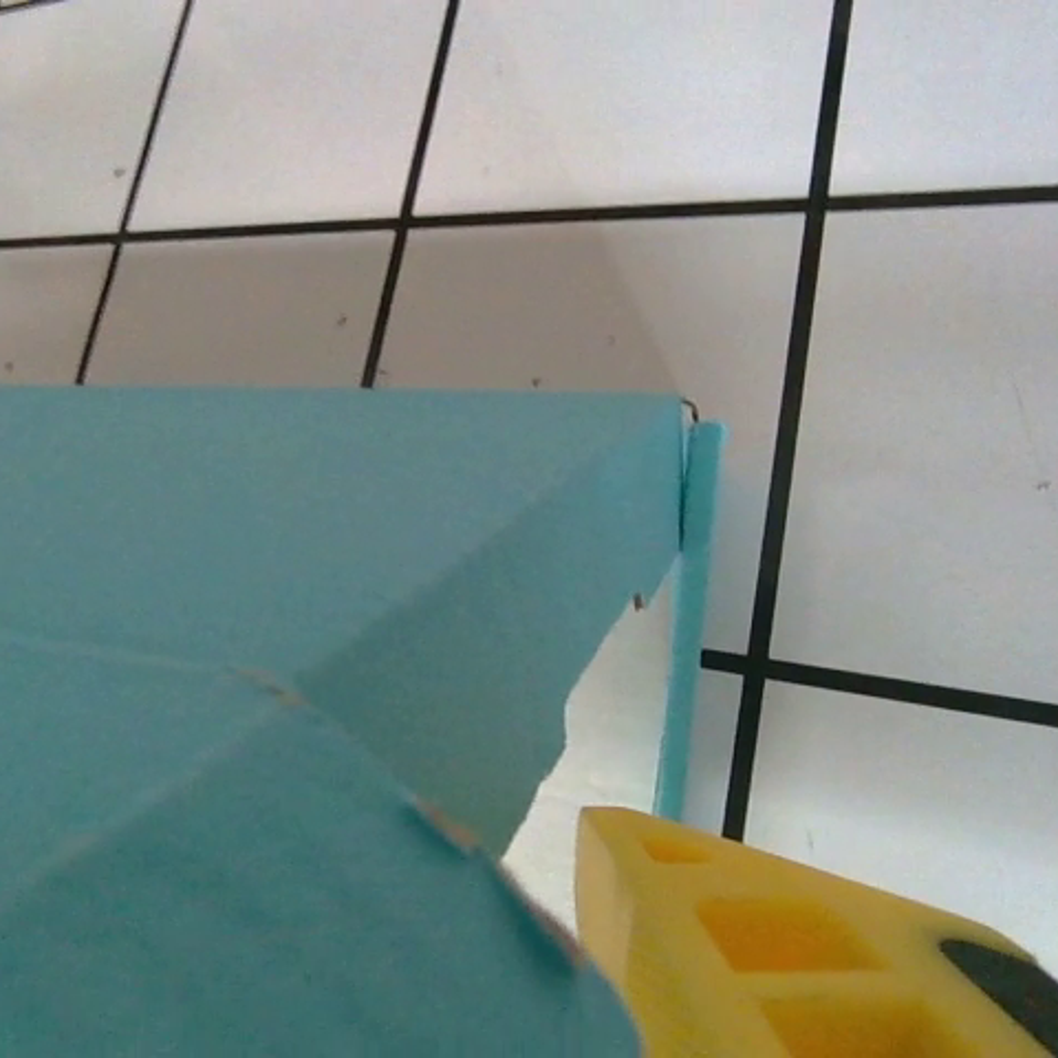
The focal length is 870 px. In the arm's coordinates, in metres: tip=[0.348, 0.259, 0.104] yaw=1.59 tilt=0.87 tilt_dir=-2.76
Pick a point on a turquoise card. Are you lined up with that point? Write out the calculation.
Turquoise card: at (155, 574)
Spot straight below the gripper: (615, 844)
Offset right in the picture: about -0.018 m
Offset up in the picture: about 0.027 m
Picture right, in the arm's axes = (cos(yaw), sin(yaw)) = (cos(1.59), sin(1.59)) = (-0.019, 1.000)
Picture up, in the arm's axes = (-sin(yaw), cos(yaw)) = (-1.000, -0.019)
Move = offset right * picture right + offset up * picture up = -0.018 * (-0.019, 1.000) + 0.027 * (-1.000, -0.019) = (-0.027, -0.019) m
Goal = tip + move = (0.348, 0.259) + (-0.027, -0.019) = (0.321, 0.240) m
Distance to move = sqrt((-0.027)^2 + (-0.019)^2) = 0.033 m
Lined up (within 0.02 m)? 0.033 >= 0.02, so no
